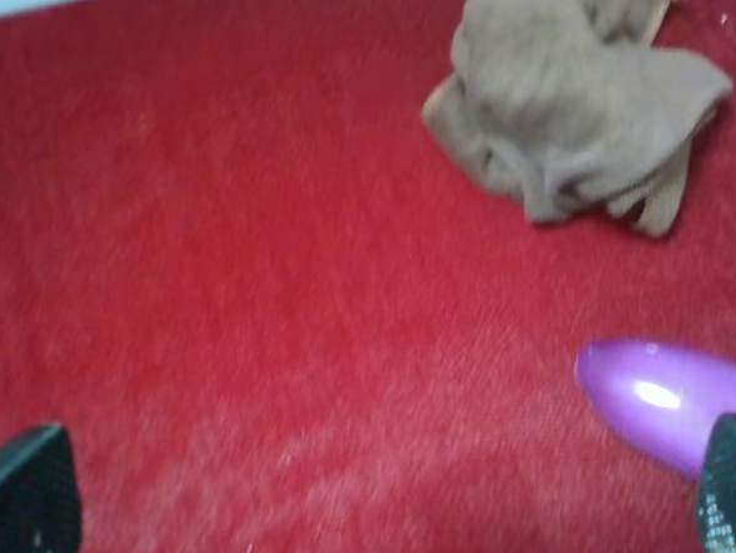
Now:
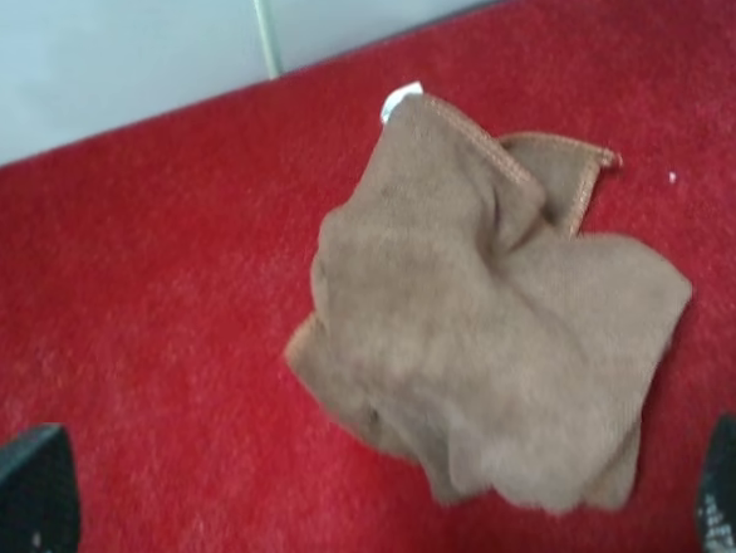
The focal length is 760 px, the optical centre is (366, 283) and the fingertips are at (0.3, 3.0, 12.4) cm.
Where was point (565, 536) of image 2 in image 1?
[618, 260]
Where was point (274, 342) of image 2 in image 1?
[408, 110]
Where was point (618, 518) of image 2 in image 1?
[658, 253]
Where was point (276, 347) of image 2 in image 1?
[410, 113]
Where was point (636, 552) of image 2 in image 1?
[671, 279]
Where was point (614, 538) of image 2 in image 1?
[655, 268]
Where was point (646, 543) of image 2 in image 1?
[680, 273]
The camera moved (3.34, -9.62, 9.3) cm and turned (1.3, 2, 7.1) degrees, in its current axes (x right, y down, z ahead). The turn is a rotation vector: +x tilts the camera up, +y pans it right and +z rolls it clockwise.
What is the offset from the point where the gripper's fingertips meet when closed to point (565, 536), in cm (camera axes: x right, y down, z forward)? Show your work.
Match in image 1: (618, 260)
Lens distortion: small
Without the rotation = (618, 260) rotated by (-1.3, -2, -7.1) degrees = (585, 248)
Shift in y = 248 − 536 = -288 px
Pixels from centre = 248 − 283 = -35 px
Depth = (focal length × move down − pixels from centre × move ahead) ÷ shift = (760 × (-9.62) − (-35) × 9.3) ÷ (-288) = (-7311.2 − (-325.5)) ÷ (-288) = -6985.7 ÷ (-288) = 24.3 cm
Right of the camera ≈ 6.3 cm
Down from the camera ≈ 7.9 cm
Offset = (right, down, depth) − fingertips = (6.3, 7.9, 24.3) − (0.3, 3.0, 12.4) = (6.0, 4.9, 11.9) cm
Between the fingers? no
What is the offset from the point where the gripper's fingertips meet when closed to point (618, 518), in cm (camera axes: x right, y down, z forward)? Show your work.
Match in image 1: (658, 253)
Lens distortion: small
Without the rotation = (658, 253) rotated by (-1.3, -2, -7.1) degrees = (623, 237)
Shift in y = 237 − 518 = -281 px
Pixels from centre = 237 − 283 = -46 px
Depth = (focal length × move down − pixels from centre × move ahead) ÷ shift = (760 × (-9.62) − (-46) × 9.3) ÷ (-281) = (-7311.2 − (-427.8)) ÷ (-281) = -6883.4 ÷ (-281) = 24.5 cm
Right of the camera = (x − centre x) × depth ÷ focal length = (618 − 366) × 24.5 ÷ 760 = 8.1 cm
Down from the camera = (y − centre y) × depth ÷ focal length = (518 − 283) × 24.5 ÷ 760 = 7.6 cm
Offset = (right, down, depth) − fingertips = (8.1, 7.6, 24.5) − (0.3, 3.0, 12.4) = (7.8, 4.6, 12.1) cm
Between the fingers? no
